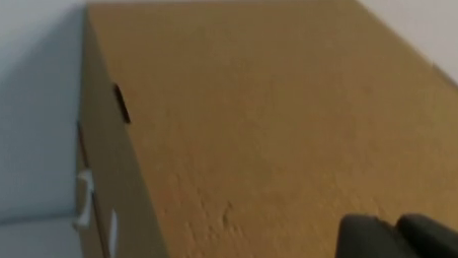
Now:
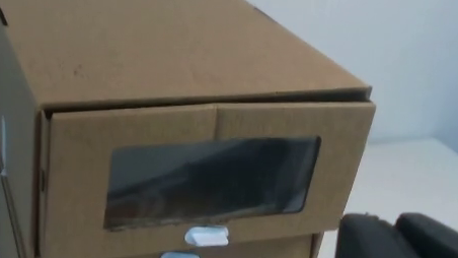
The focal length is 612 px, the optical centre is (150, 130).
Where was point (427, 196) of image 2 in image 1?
out of view
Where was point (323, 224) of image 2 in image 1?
out of view
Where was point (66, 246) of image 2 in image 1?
out of view
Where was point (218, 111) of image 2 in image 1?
out of view
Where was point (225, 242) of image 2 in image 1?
out of view
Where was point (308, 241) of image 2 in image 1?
out of view
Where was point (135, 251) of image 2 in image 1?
out of view
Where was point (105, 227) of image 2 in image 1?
out of view
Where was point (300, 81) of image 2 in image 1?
out of view
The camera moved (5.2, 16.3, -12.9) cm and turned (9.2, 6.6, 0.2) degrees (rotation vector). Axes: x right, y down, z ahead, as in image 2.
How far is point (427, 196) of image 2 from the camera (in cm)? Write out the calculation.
Same point in image 1: out of view, so can't triangulate
Depth ≈ 93.0 cm
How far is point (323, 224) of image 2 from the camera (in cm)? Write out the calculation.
Same point in image 1: out of view, so can't triangulate
Depth ≈ 54.1 cm
